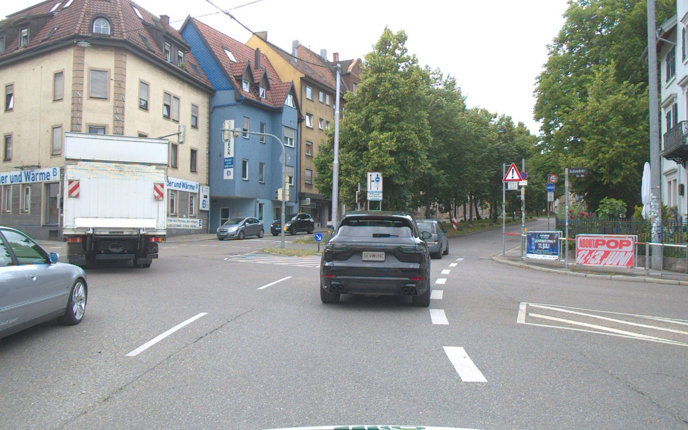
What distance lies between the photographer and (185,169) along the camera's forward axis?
140 ft

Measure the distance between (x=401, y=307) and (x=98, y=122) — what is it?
3043 centimetres

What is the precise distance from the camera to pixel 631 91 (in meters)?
36.8

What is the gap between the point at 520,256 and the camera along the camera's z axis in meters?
24.5

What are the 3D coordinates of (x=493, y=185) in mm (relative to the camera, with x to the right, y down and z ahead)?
(13482, -2330, 54254)

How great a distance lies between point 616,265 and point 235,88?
3472 centimetres

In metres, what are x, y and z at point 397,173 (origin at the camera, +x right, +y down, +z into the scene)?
(2.88, -2.14, 34.60)

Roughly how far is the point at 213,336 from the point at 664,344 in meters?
5.79

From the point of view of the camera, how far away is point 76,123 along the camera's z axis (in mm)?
34176

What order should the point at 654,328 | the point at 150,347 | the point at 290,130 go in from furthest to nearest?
the point at 290,130
the point at 654,328
the point at 150,347

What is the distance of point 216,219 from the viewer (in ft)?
161

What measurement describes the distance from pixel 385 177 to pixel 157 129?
619 inches

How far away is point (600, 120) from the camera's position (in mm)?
36420

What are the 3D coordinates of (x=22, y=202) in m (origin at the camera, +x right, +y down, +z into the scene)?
(-21.09, -0.52, 37.27)

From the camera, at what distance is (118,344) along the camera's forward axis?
6.87 metres

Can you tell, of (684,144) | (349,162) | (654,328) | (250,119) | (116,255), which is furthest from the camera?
(250,119)

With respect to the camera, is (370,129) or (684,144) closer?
(684,144)

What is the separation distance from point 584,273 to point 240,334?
13.7 metres

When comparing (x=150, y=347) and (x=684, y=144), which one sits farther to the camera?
(x=684, y=144)

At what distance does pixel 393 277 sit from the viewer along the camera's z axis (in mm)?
9214

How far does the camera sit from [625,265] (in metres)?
17.4

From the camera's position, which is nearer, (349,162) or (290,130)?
(349,162)

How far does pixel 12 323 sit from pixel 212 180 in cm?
4077
